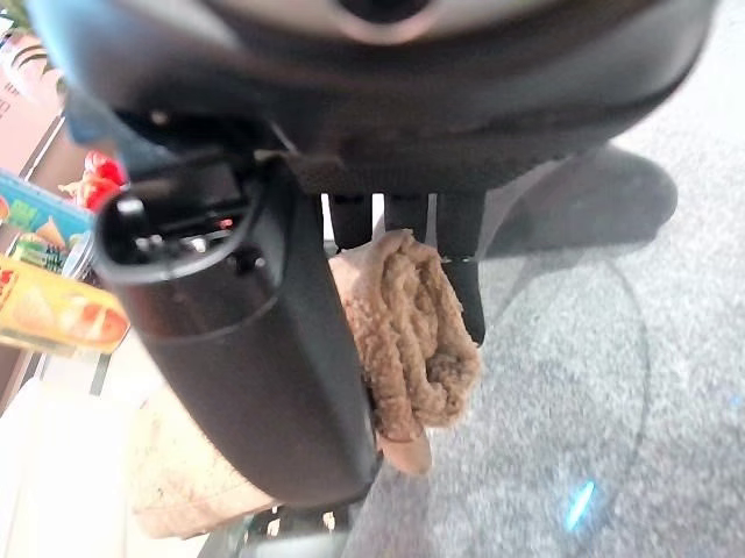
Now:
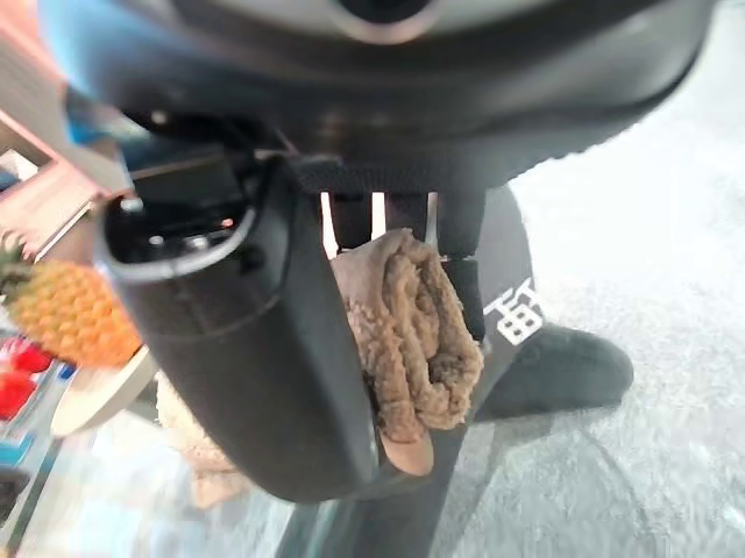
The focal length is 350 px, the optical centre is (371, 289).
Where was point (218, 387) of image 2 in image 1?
on the gripper
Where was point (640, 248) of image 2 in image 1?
[713, 92]
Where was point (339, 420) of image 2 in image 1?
on the gripper
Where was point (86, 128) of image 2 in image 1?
on the gripper
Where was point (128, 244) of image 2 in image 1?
on the gripper
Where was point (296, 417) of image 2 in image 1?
on the gripper
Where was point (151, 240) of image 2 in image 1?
on the gripper
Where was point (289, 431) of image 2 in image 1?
on the gripper
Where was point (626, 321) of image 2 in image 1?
[672, 169]
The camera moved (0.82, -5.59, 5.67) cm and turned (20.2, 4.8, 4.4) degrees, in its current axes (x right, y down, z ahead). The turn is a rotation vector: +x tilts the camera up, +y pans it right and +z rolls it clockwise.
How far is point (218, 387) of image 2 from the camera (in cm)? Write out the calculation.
In image 1: it moves with the camera, so can't triangulate
Depth by eye ~ 7.0 cm
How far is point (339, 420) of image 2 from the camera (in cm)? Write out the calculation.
In image 1: it moves with the camera, so can't triangulate
Depth by eye ~ 8.6 cm
